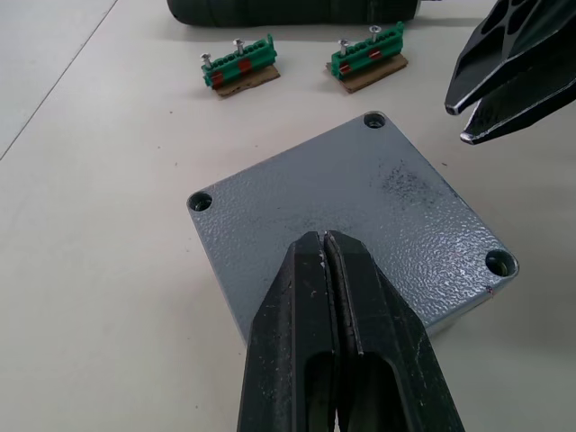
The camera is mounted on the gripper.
> Is the lid at <360, 202> nearer the camera than point <188, 14> is? (yes/no)
Yes
> depth from camera for point <220, 270>
[cm]
10.8
> I'm trying to tell which is farther from the camera, point <356, 148> or point <216, 21>.
point <216, 21>
> In terms of depth, which comes first from the camera: point <359, 274> or point <279, 16>?
point <359, 274>
> dist point <220, 270> to the lid at <360, 202>? [cm]
4.9
